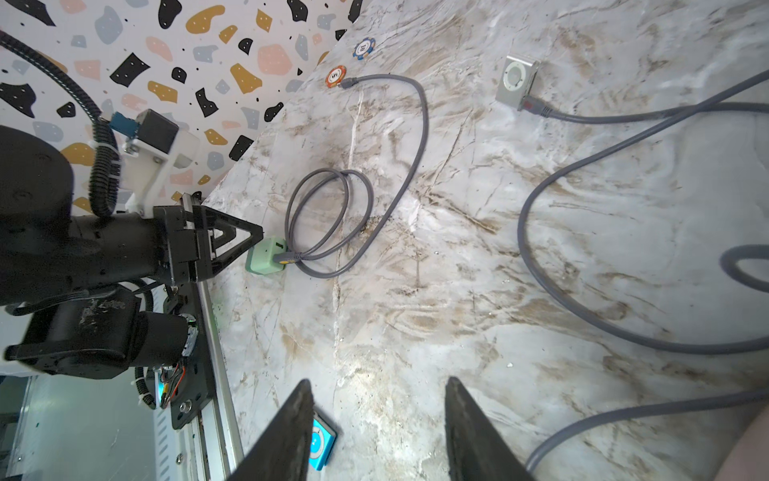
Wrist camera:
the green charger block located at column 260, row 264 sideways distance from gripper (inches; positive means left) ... 5.8
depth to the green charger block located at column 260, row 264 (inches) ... 13.1
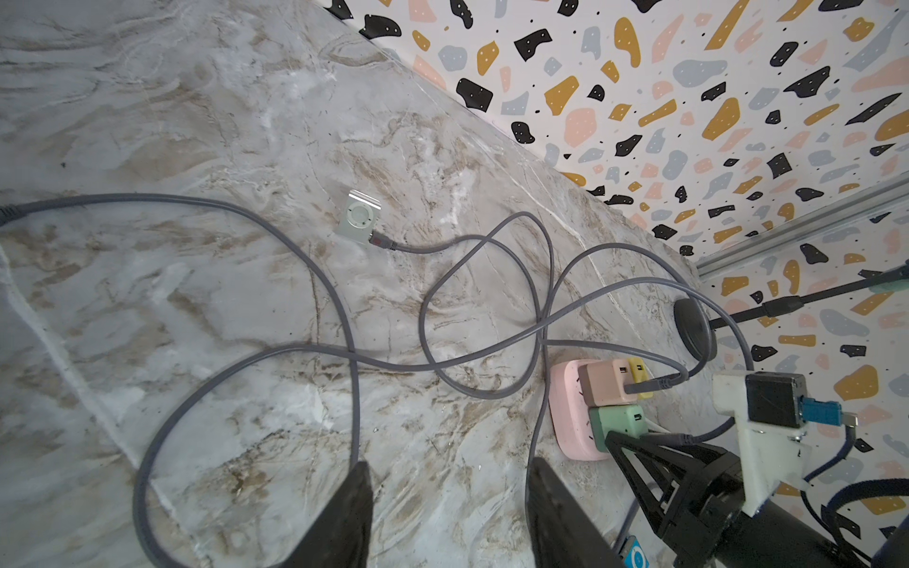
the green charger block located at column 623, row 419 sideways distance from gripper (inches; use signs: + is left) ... -6.5
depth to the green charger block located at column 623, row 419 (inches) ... 12.0
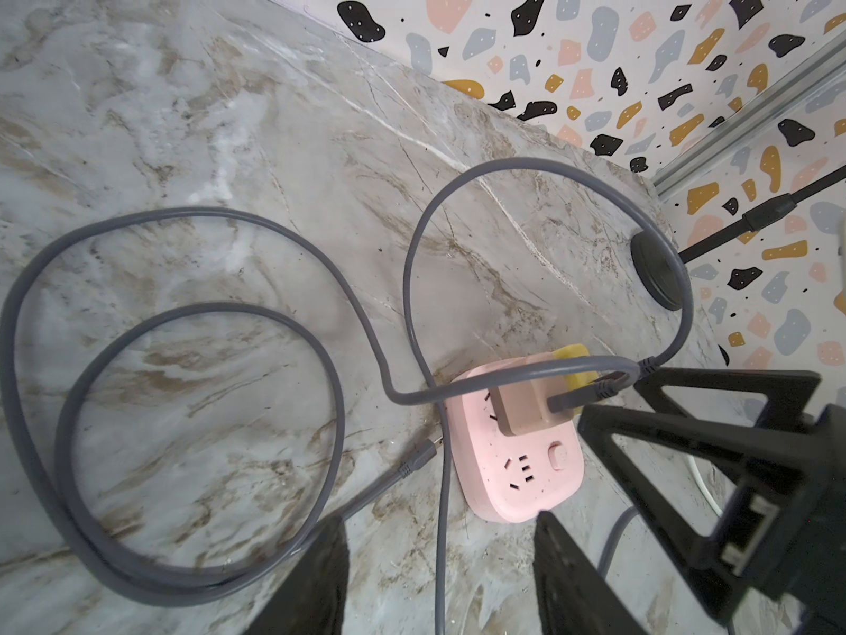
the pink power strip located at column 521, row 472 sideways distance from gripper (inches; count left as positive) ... -2.1
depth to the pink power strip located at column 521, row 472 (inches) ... 9.2
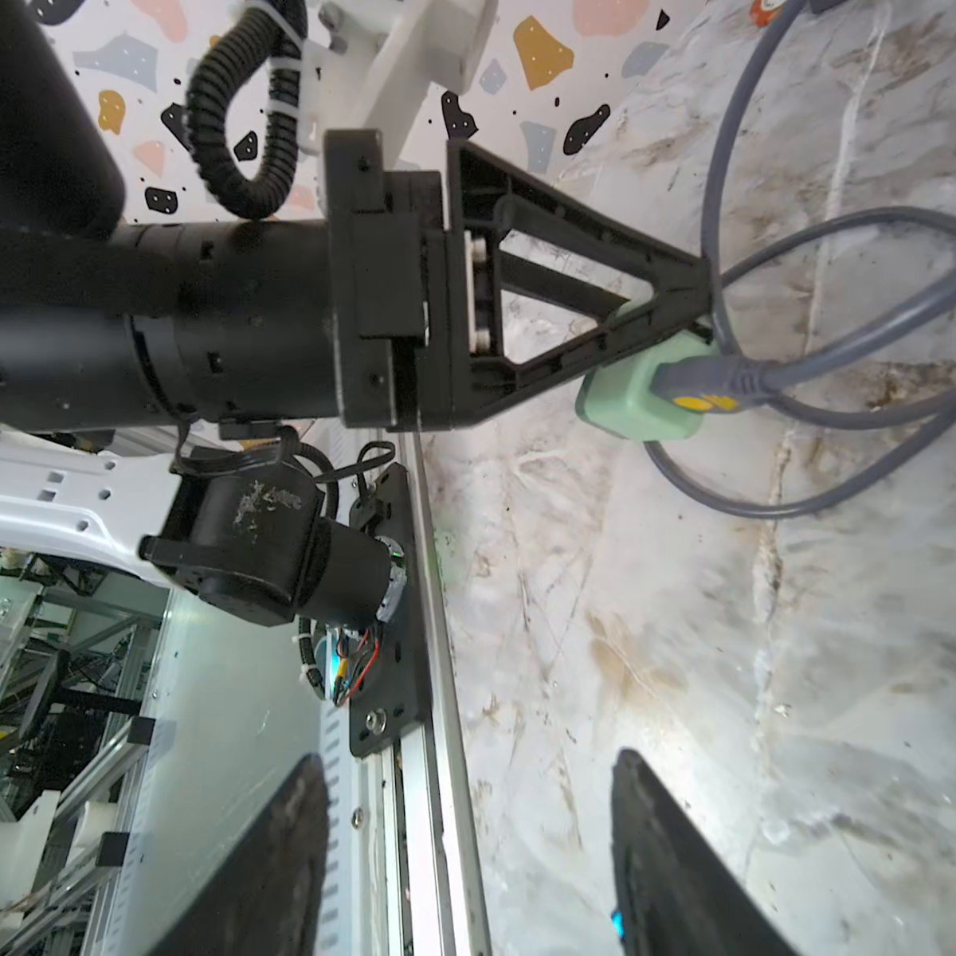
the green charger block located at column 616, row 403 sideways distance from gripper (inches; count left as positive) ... -1.6
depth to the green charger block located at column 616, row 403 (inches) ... 6.1
